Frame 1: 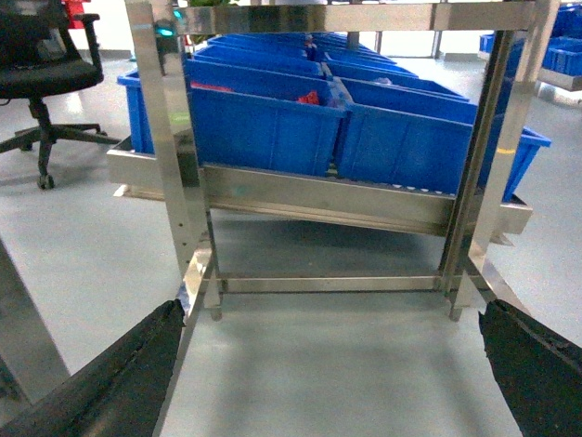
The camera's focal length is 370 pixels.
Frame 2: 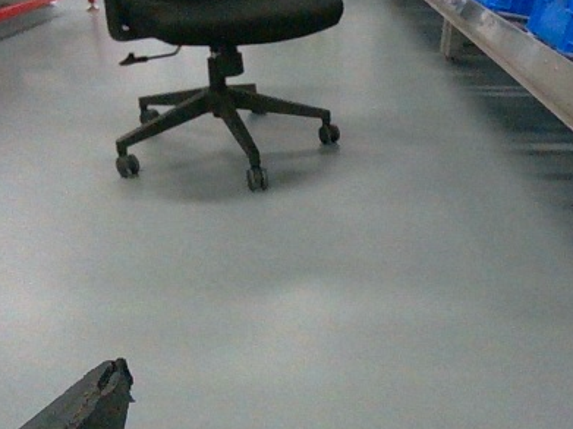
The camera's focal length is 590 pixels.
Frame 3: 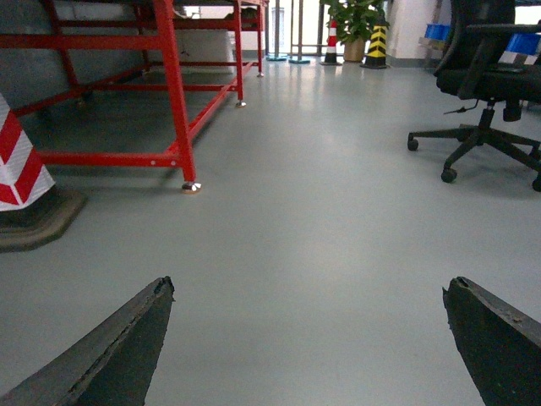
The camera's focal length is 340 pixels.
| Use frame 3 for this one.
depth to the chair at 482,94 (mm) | 1339 |
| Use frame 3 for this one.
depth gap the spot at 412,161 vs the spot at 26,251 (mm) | 641 |
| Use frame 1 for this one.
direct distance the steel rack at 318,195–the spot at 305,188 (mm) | 34 |
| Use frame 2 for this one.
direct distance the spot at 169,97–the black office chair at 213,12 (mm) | 585 |
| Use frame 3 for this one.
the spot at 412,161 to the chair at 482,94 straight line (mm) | 428 |
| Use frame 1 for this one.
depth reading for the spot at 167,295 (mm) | 969 |
